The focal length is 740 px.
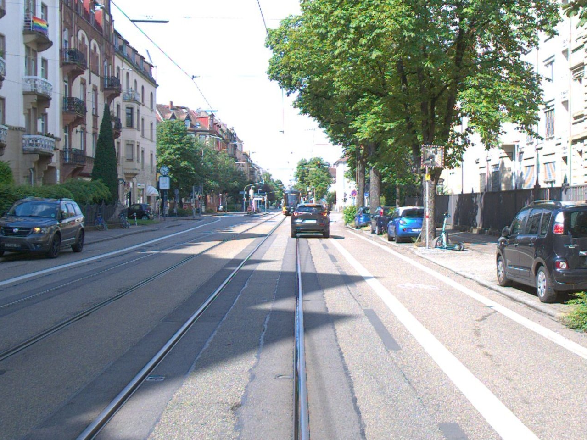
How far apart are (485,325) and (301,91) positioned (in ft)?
120

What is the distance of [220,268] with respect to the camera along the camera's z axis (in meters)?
18.0

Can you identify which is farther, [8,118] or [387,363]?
[8,118]

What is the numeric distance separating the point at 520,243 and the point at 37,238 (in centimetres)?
1416

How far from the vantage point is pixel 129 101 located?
73804 millimetres

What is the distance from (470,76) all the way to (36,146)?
108 feet

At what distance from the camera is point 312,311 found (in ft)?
35.8

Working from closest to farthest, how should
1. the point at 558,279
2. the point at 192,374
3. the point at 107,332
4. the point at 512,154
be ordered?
the point at 192,374, the point at 107,332, the point at 558,279, the point at 512,154

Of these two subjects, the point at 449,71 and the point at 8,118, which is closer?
the point at 449,71

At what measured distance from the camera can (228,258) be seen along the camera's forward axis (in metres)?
21.2

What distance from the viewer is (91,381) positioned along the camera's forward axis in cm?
668

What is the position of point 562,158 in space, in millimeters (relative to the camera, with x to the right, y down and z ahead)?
(15199, -3309, 40991)

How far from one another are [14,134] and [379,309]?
130 feet

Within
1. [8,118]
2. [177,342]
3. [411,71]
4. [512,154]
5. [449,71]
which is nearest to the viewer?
[177,342]

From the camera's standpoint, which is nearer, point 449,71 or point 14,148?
point 449,71

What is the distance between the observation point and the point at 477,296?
13156 millimetres

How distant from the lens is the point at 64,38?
55078mm

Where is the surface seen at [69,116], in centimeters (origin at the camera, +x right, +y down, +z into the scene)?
(-1634, -724, 5503)

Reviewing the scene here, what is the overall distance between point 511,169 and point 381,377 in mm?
48247

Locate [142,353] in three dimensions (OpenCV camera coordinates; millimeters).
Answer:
(-1570, 1325, 7888)

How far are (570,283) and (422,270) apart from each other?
6689mm

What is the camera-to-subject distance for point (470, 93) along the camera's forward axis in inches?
914

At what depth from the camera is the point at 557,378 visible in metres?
6.86
